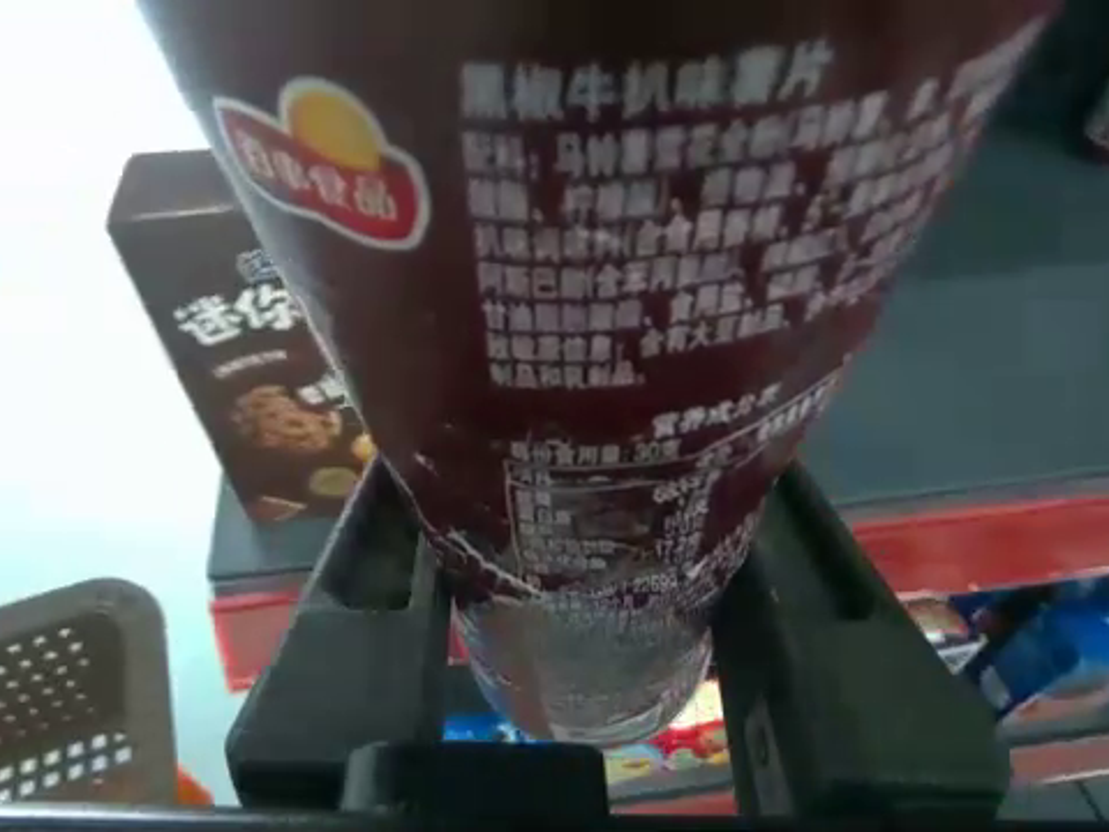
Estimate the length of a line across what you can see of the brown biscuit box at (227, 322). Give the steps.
Physical size ≈ 14.4 cm
Edges: (141, 156), (327, 515)
Apparent size = sqrt((327 - 141)^2 + (515 - 156)^2) = 404 px
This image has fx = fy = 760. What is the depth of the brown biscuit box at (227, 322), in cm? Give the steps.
Depth = focal length * physical size / apparent size = 760 * 14.4 / 404 = 27.1 cm
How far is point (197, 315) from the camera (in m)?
0.232
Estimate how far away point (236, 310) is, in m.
0.232
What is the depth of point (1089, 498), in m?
0.325
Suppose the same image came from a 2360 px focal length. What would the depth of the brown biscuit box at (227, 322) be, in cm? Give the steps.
Depth = focal length * physical size / apparent size = 2360 * 14.4 / 404 = 84.1 cm
